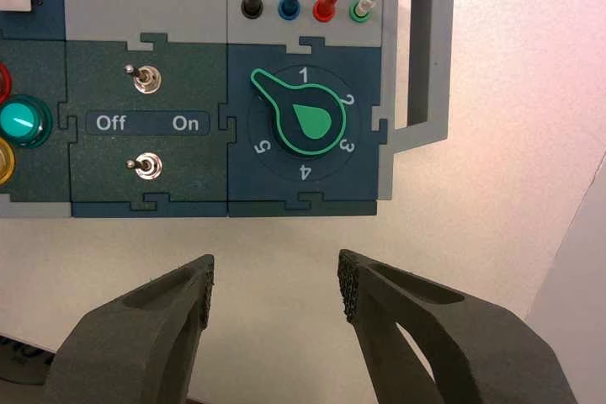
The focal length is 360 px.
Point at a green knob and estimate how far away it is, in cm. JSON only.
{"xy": [308, 119], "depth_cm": 21.6}
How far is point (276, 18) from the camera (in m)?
0.22
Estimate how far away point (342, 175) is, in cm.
22.9
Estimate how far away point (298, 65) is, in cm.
22.1
